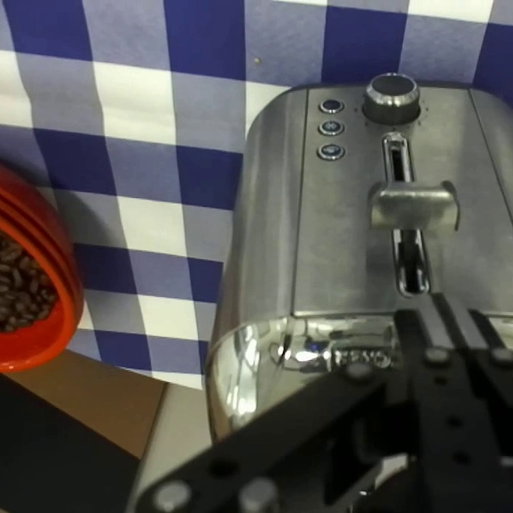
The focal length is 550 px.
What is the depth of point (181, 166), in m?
0.33
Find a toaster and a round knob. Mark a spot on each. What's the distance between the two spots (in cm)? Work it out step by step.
Toaster: pixel (397, 211), depth ≈ 17.8 cm
Round knob: pixel (391, 100), depth ≈ 24.3 cm
Offset in the image plane ≈ 5.6 cm
Depth offset = 24.3 − 17.8 = 6.5 cm
Straight-line distance = √(offset in the image plane² + depth offset²) = √(5.6² + 6.5²) = 8.6 cm
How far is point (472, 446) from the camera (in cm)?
9.1
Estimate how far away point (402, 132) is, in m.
0.24
